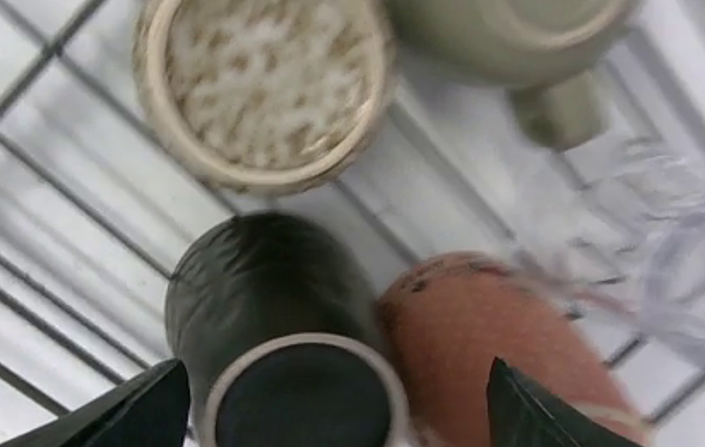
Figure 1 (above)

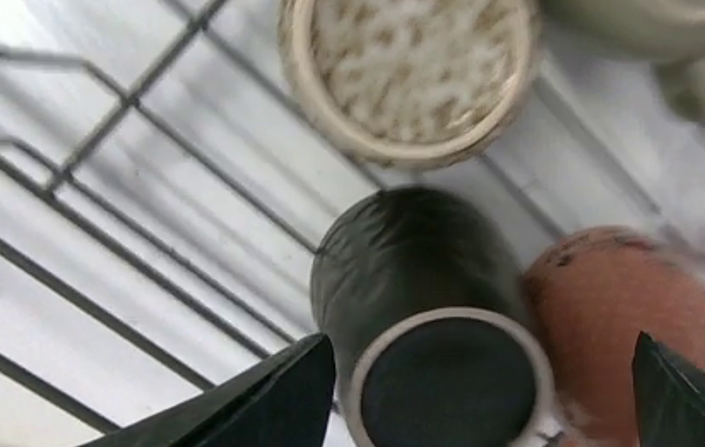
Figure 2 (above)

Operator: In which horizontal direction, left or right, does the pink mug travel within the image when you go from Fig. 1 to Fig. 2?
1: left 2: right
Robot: 2
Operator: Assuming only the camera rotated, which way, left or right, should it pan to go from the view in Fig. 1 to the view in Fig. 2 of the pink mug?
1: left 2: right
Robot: 1
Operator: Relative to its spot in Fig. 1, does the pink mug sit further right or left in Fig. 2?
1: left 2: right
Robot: 2
